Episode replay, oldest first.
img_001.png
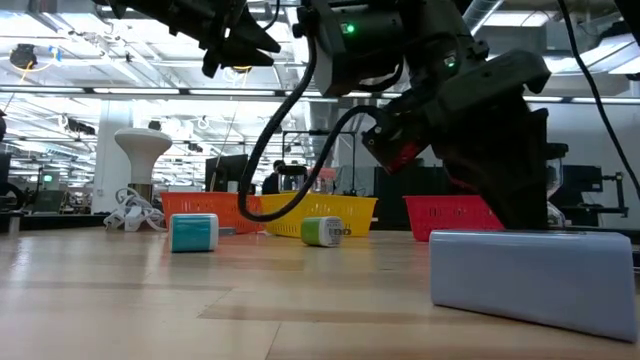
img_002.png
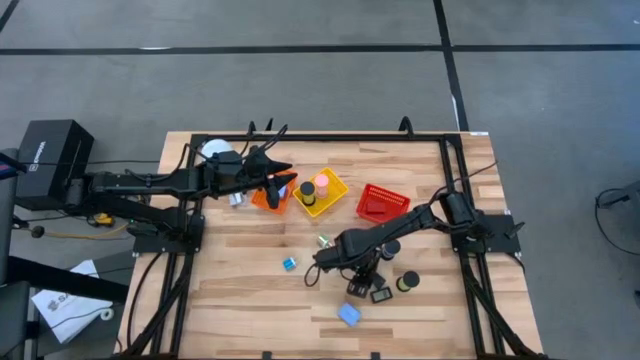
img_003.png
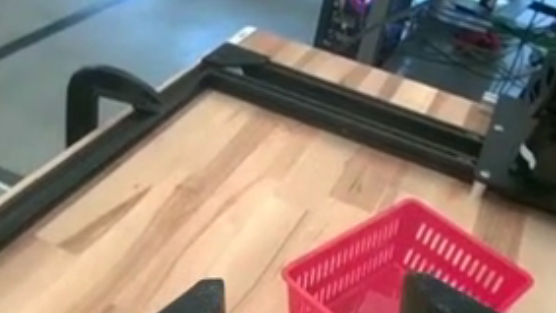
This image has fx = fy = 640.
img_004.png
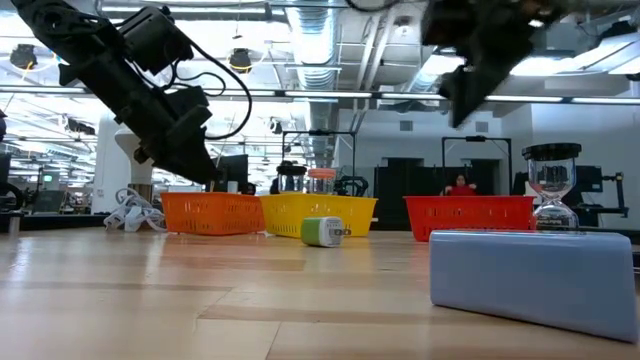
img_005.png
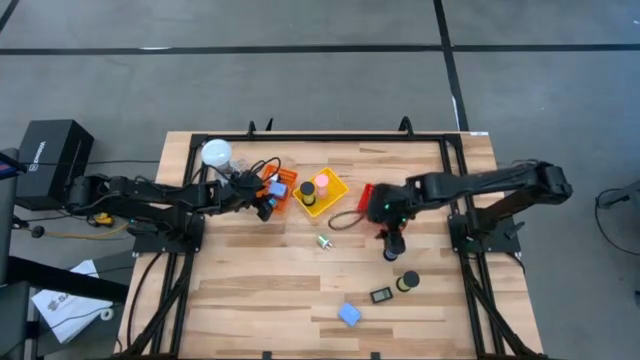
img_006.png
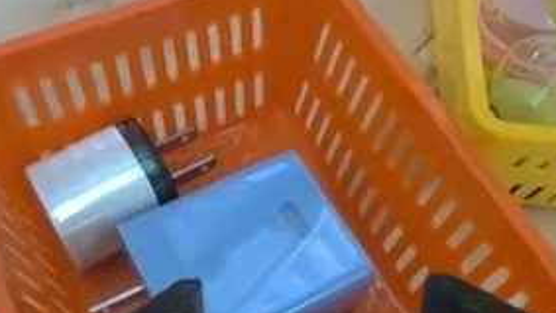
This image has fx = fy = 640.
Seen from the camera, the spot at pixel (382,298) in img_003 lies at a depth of 48.8 cm.
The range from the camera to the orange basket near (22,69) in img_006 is 16.4 cm.
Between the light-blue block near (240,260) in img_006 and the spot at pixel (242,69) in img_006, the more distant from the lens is the spot at pixel (242,69) in img_006.
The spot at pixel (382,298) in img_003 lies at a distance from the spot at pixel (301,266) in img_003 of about 10.1 cm.
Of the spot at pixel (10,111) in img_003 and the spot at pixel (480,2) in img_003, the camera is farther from the spot at pixel (480,2) in img_003.
